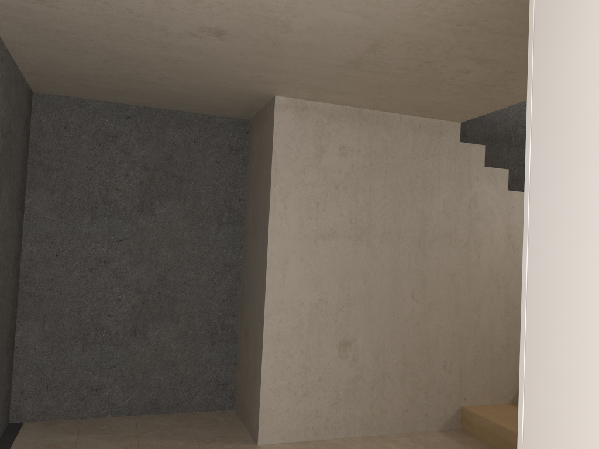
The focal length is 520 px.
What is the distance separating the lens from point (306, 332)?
380 centimetres

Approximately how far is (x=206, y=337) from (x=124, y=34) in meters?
2.52

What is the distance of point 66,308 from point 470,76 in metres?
3.35

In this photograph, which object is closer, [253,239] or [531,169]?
[531,169]

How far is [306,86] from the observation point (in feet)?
11.6

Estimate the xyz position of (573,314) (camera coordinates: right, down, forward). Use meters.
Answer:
(0.70, 0.23, 1.32)

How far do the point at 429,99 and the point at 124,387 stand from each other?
3.22 metres

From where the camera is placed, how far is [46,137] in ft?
13.1

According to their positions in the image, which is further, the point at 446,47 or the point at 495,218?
the point at 495,218

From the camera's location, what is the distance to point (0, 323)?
3368 mm

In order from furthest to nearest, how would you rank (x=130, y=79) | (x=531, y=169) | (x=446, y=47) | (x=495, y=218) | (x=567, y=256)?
(x=495, y=218) → (x=130, y=79) → (x=446, y=47) → (x=531, y=169) → (x=567, y=256)

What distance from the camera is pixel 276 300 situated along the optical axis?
12.2 ft

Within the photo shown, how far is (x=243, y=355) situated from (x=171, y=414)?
755mm

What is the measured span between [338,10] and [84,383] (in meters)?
3.33

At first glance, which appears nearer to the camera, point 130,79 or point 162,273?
point 130,79

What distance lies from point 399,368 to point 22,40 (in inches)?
133

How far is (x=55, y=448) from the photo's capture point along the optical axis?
344cm

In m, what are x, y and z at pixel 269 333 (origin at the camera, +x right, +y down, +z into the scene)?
(-0.22, 0.78, 3.71)

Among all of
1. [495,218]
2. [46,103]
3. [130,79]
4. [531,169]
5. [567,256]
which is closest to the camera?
[567,256]

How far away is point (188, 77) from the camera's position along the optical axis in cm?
345

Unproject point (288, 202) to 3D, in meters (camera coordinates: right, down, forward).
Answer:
(-0.08, -0.16, 3.78)

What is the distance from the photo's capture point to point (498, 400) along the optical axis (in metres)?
4.33

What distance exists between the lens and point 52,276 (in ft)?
13.1
